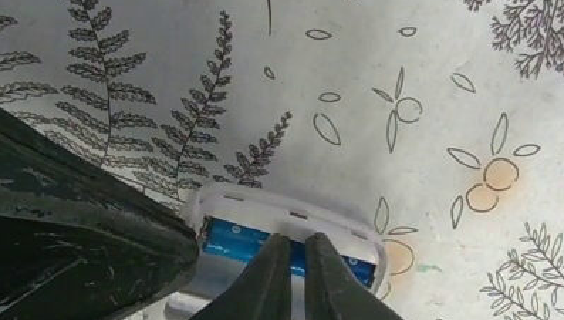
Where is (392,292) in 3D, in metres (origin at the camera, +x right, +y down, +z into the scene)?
(0.031, 0.037, 0.171)

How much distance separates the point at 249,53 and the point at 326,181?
0.038 metres

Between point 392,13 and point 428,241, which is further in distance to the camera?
point 428,241

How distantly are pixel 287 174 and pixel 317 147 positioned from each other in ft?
0.034

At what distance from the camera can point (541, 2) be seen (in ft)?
0.477

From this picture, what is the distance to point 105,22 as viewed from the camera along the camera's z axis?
0.142 m

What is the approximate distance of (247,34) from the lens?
14.5cm

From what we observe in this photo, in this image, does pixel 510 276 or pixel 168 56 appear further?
pixel 510 276

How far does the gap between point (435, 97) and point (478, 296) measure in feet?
0.200

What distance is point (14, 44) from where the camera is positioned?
14.3 cm

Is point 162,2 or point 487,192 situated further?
point 487,192

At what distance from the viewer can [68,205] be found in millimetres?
100

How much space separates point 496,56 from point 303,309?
81 millimetres

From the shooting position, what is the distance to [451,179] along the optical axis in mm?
160

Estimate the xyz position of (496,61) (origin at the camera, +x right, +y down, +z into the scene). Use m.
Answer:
(0.053, -0.024, 0.150)

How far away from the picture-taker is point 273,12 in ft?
0.471

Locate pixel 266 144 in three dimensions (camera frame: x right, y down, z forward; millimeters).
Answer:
(-4, -4, 154)

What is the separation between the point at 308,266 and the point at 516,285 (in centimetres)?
7.1

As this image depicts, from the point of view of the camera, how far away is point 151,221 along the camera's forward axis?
121 millimetres

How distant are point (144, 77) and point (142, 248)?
45 millimetres

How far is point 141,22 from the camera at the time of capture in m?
0.143
